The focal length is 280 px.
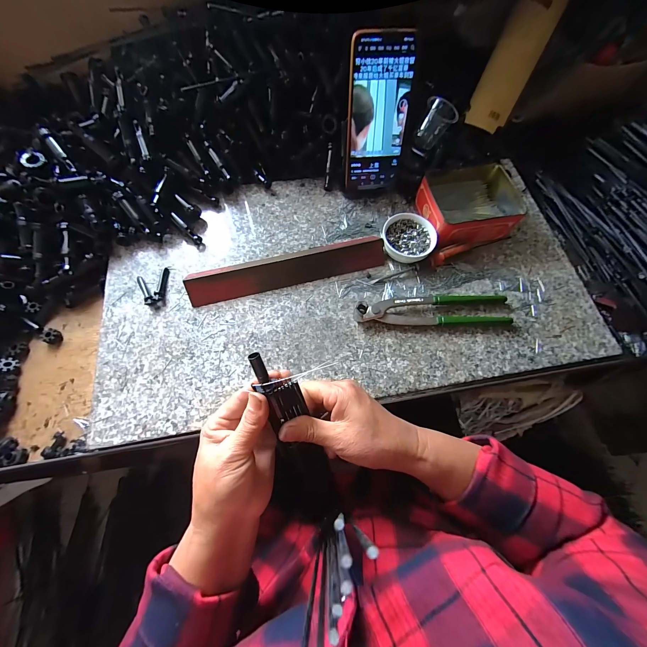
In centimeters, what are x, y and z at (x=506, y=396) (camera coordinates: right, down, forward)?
(48.9, 19.5, 75.9)

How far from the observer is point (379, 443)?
0.791ft

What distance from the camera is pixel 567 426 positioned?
103.6 centimetres

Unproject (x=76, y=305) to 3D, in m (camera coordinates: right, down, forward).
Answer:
(-0.337, -0.025, 0.387)

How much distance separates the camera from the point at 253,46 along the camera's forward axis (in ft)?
1.35

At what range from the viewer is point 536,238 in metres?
0.43

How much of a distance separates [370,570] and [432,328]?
0.850 feet

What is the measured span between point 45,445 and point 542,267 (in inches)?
26.39

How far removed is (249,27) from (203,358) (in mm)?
472

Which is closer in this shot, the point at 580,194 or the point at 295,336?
the point at 295,336

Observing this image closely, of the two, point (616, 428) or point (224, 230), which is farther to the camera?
point (616, 428)

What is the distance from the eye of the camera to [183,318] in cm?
35.8

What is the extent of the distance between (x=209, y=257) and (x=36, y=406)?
26.8cm

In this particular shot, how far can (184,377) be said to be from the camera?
0.33 m

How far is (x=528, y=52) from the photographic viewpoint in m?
0.46

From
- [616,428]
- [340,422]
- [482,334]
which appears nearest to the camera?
[340,422]

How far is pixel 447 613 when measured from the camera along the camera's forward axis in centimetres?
18.6

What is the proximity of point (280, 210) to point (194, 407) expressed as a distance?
0.30 m

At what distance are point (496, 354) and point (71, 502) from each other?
4.448 feet

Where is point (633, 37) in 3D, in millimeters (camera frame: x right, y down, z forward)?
(530, -490, 487)

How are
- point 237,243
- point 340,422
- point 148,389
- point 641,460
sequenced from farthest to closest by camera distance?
point 641,460 → point 237,243 → point 148,389 → point 340,422

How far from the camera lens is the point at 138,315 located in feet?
1.18

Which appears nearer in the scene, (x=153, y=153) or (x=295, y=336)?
(x=295, y=336)
